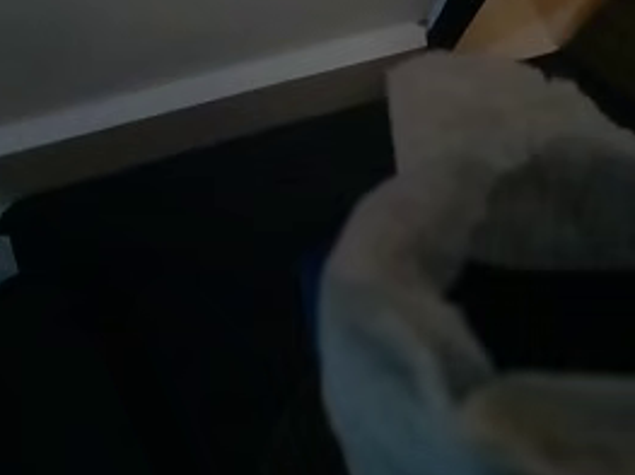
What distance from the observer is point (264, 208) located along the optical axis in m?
0.672

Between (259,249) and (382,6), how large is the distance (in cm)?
18.2

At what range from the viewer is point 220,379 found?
2.071 ft

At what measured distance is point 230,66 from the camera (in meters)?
0.602

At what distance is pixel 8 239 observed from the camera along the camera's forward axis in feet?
2.100

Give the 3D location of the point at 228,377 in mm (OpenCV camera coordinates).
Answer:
(-54, 86, 632)

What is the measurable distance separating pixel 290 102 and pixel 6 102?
0.615ft

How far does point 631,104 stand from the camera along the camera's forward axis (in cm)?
74.0

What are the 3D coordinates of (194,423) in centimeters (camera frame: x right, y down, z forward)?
(-7.3, 11.1, 61.9)

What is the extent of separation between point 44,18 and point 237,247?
0.773 feet

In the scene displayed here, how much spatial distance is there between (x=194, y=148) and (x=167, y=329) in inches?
4.87

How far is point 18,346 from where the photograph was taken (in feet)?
1.988

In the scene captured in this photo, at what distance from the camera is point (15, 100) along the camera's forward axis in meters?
0.543

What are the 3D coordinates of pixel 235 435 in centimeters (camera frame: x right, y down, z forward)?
(-4.8, 11.9, 62.0)

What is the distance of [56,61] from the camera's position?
51.7cm

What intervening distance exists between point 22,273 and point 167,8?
8.49 inches

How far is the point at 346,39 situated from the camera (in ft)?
2.052

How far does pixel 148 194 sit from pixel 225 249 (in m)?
0.062
